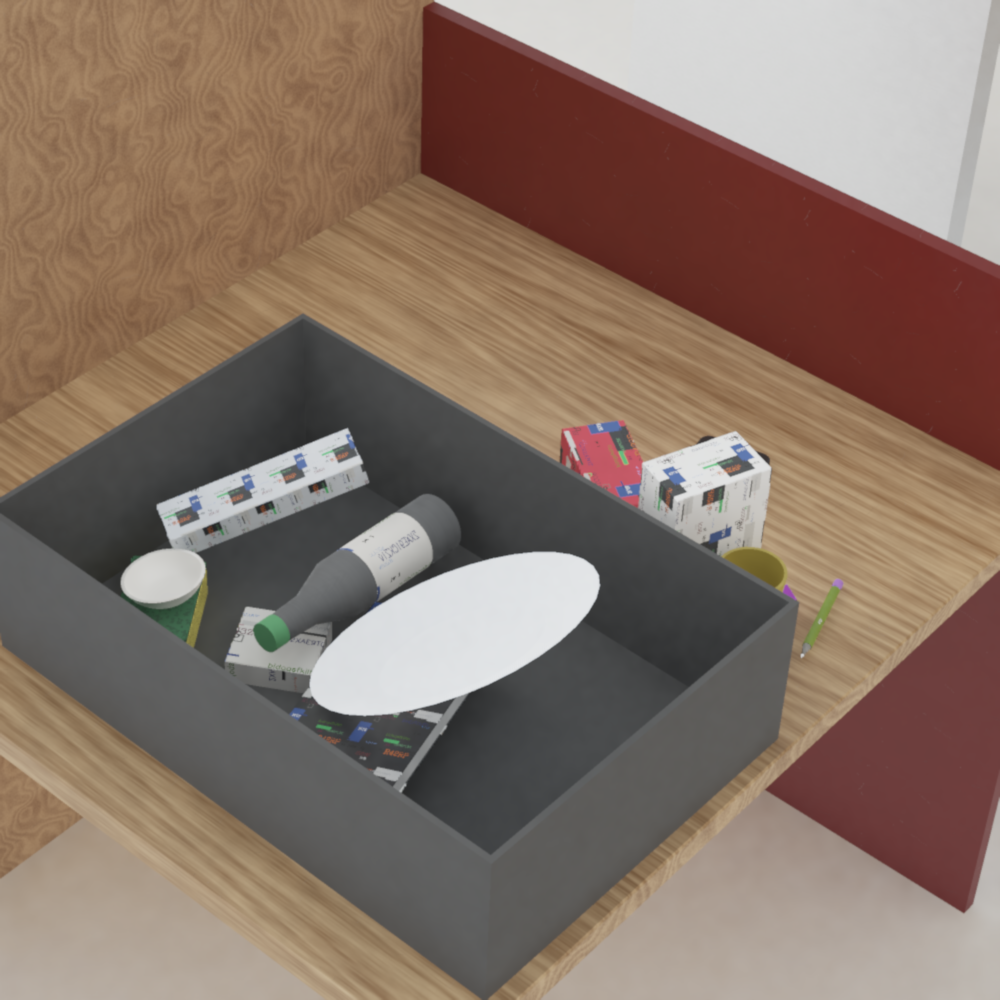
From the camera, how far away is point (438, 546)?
228.3 centimetres

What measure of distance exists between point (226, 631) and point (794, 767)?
3.087 feet

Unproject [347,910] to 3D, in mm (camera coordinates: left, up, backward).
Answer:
(128, -344, -2028)

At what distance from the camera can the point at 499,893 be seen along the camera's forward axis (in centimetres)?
188.6

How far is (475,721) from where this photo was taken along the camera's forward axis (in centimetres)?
219.4

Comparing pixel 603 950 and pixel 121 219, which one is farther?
pixel 603 950

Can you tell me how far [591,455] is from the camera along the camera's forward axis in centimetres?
237.3

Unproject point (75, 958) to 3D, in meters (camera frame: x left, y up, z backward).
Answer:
(0.487, -0.526, -2.782)

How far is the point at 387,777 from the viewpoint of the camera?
206.8 cm

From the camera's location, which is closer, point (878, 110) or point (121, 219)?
point (121, 219)

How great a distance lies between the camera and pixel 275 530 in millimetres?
2381

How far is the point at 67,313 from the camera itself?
2.50m

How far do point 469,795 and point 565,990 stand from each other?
2.359 feet

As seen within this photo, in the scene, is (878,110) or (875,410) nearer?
(875,410)

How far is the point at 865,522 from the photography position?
2.42 meters

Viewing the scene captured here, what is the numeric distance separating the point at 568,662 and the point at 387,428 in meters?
0.30

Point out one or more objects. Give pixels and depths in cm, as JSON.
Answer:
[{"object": "bottle", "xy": [365, 570], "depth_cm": 222.3}, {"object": "bowl", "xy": [163, 578], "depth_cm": 225.6}]

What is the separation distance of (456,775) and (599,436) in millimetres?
420
